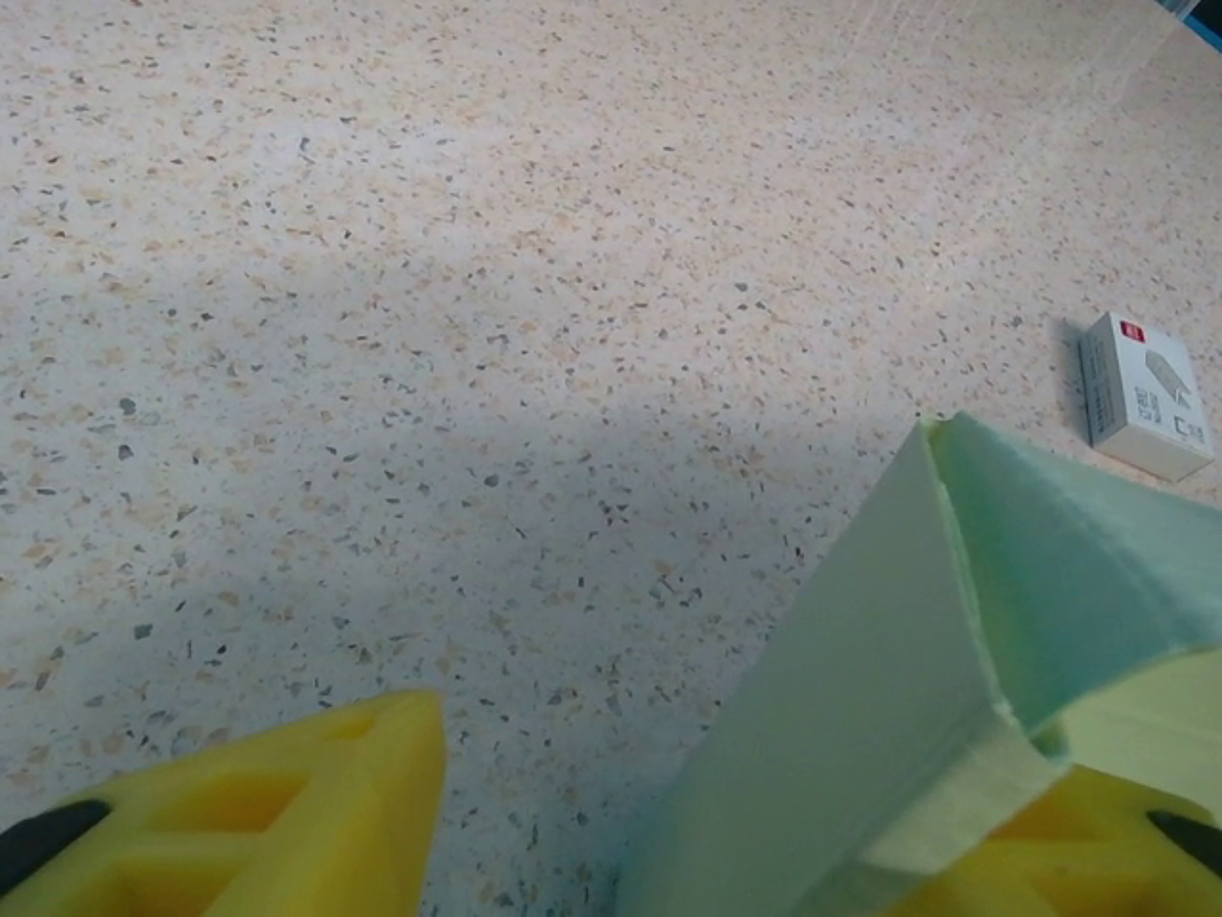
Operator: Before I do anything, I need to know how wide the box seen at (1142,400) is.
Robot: Roughly 3.6 centimetres
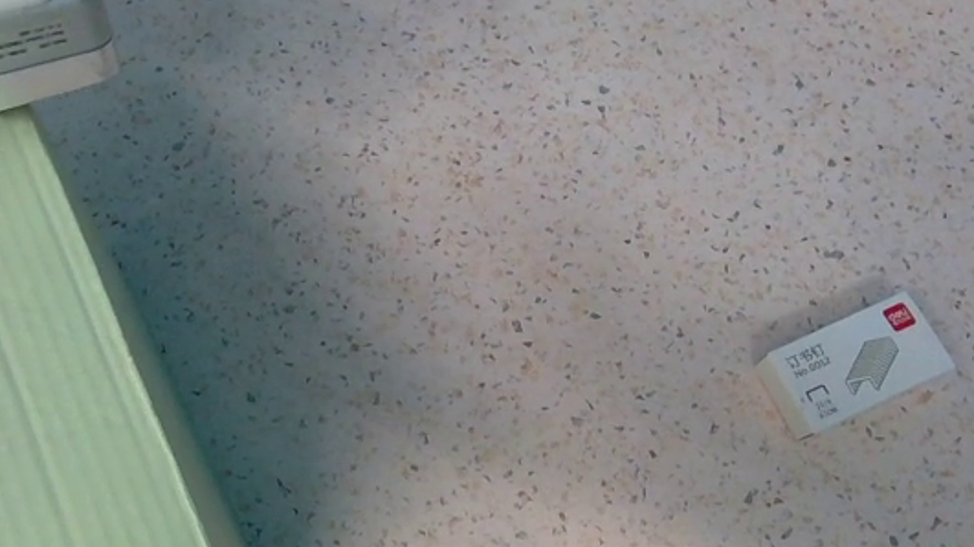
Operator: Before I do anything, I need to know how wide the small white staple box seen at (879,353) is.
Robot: Roughly 2.9 centimetres
